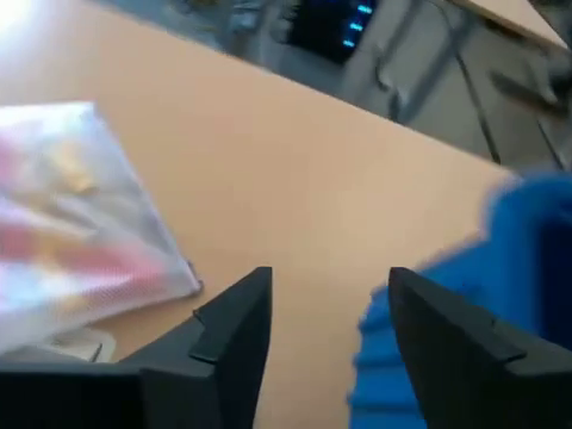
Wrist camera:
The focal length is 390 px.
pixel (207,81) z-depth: 68.1cm
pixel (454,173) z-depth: 77.3cm
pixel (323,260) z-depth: 51.4cm
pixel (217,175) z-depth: 54.6cm
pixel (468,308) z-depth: 7.8cm
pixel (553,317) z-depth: 30.2cm
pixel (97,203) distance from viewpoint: 43.6cm
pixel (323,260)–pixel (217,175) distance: 18.9cm
